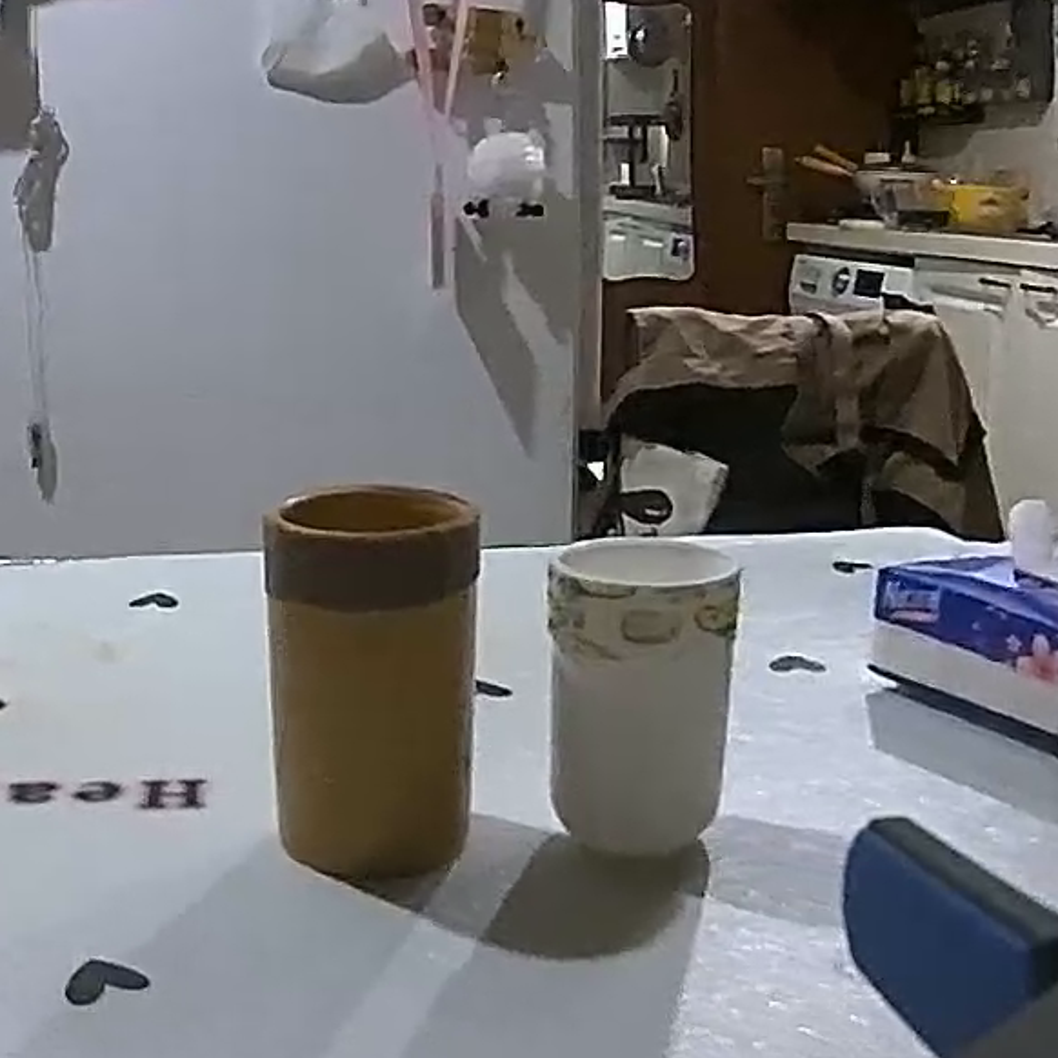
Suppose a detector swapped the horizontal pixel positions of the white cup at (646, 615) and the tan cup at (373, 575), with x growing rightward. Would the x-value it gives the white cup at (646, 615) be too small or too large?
Too small

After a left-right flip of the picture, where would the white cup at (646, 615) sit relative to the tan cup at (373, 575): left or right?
Left

